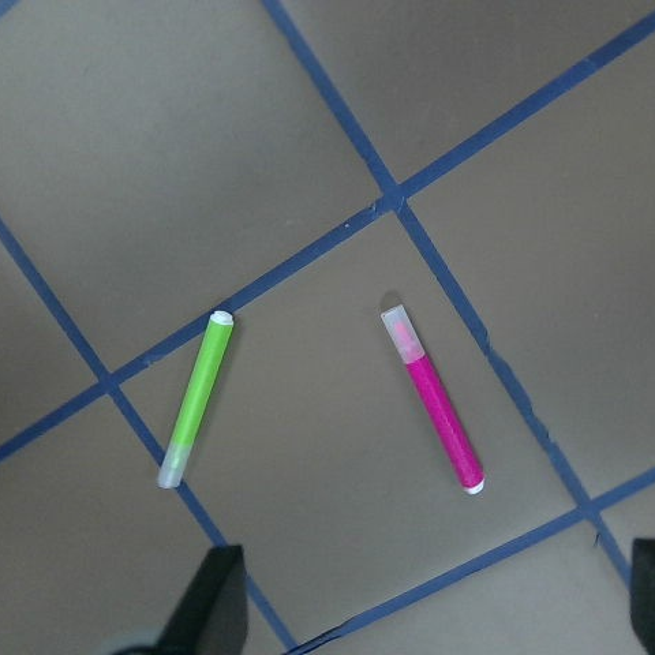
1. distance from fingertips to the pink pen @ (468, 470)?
10.2 inches
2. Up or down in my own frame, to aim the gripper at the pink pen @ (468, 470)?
down
